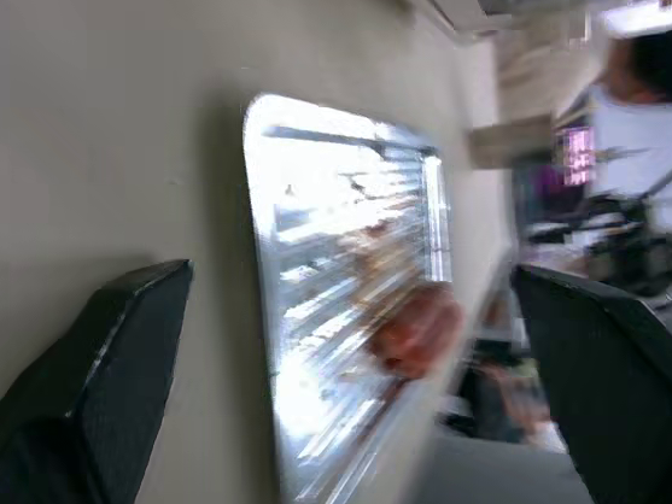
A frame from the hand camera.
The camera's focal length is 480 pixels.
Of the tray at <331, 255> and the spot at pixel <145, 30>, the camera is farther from the tray at <331, 255>.
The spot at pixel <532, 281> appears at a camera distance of 9.6 cm.
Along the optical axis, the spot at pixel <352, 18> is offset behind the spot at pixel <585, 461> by 12.0 cm.
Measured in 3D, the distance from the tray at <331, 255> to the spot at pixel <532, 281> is 8.9 cm.
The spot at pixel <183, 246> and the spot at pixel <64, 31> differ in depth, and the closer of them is the spot at pixel <64, 31>.
